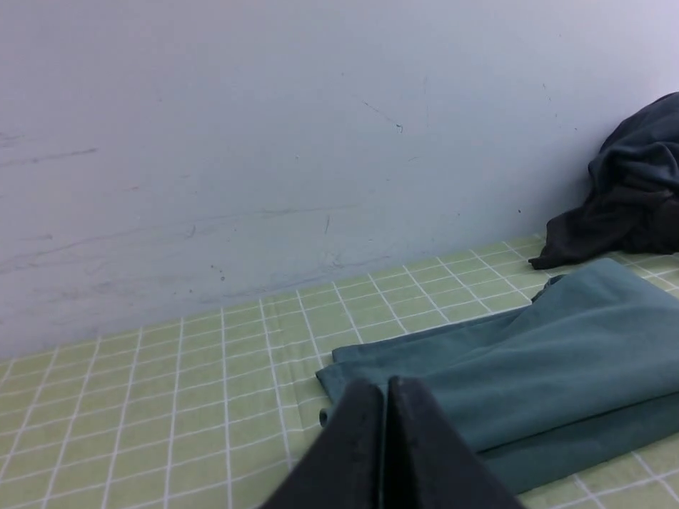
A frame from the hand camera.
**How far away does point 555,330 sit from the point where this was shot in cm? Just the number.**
52.6

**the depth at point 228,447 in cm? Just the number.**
53.2

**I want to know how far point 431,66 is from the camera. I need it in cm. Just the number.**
76.0

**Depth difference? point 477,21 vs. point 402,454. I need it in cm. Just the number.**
66.1

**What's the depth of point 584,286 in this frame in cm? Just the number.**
59.4

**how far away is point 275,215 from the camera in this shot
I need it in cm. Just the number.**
78.5

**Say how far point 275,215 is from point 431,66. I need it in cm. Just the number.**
25.6

